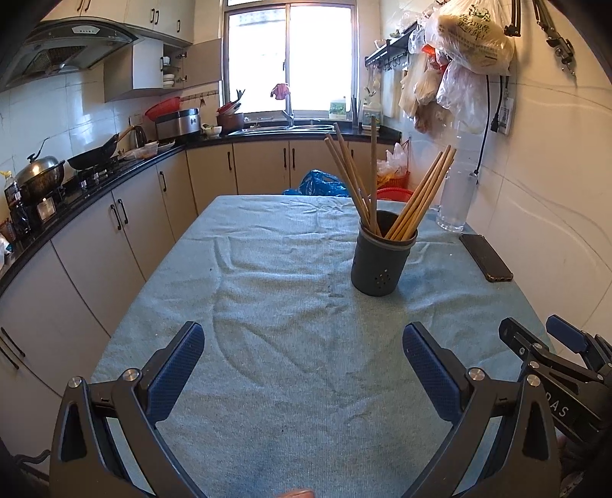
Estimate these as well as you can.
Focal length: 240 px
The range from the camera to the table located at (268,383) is 8.7 inches.
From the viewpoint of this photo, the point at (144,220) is 40.6 inches away.
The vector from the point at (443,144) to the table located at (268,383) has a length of 41.3 inches.
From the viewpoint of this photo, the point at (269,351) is 10.1 inches away.
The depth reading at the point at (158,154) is 43.4 inches.
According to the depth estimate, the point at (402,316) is 11.7 inches from the camera.
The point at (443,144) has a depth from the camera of 31.3 inches.
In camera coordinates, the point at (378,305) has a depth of 12.5 inches.
